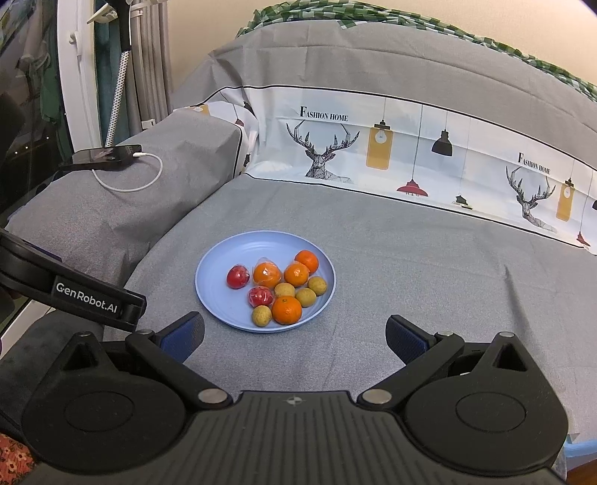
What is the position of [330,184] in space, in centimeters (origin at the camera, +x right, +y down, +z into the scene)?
(8.2, -15.9, 66.4)

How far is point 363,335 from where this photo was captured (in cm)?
33.9

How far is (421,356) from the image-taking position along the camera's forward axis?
0.073 meters

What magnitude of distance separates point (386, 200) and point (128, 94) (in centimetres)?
90.3

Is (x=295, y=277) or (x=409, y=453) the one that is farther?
(x=295, y=277)

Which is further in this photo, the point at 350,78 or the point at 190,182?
the point at 350,78

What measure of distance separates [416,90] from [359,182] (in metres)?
0.293

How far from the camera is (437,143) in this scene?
61.3 centimetres

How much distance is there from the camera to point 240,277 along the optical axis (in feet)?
1.247

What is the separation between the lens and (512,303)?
0.365 meters

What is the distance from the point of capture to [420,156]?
64.4cm

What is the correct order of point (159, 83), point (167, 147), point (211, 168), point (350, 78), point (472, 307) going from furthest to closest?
point (159, 83) → point (350, 78) → point (211, 168) → point (167, 147) → point (472, 307)

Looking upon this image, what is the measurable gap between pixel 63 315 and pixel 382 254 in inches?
19.84

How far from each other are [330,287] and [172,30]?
1.148 meters

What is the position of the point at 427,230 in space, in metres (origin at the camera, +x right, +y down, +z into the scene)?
(0.267, -0.040, 0.524)

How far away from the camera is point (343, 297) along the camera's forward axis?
0.391 meters

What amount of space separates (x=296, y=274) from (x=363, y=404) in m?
0.323

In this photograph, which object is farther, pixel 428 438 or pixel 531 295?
pixel 531 295

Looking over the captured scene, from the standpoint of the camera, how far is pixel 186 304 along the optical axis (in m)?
0.362

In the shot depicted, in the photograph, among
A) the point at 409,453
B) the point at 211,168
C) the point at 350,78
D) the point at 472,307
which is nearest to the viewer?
the point at 409,453

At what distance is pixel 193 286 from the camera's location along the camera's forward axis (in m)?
0.388

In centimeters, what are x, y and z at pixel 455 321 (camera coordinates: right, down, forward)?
(23.3, 10.4, 35.1)

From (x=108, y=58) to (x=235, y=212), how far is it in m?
0.791
